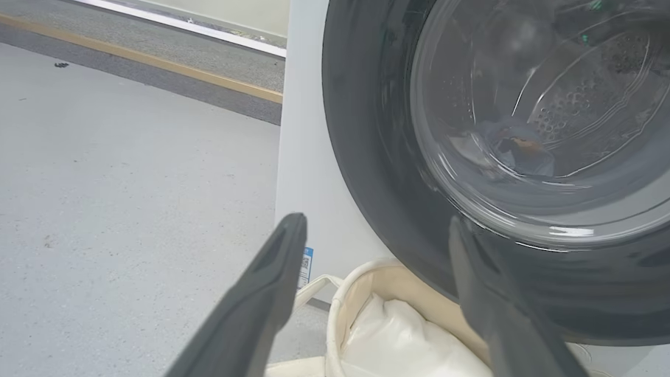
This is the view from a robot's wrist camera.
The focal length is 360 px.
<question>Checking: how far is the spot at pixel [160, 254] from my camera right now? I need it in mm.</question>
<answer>798mm.</answer>
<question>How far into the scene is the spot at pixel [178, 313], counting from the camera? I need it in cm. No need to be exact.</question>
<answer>68cm.</answer>
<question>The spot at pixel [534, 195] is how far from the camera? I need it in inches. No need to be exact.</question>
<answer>17in.</answer>
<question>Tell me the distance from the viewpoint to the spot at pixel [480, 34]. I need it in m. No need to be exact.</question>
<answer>0.38m.</answer>
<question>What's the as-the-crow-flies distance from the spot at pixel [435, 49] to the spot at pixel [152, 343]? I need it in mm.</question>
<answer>625mm.</answer>
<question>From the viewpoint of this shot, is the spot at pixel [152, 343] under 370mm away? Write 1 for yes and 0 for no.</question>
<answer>0</answer>
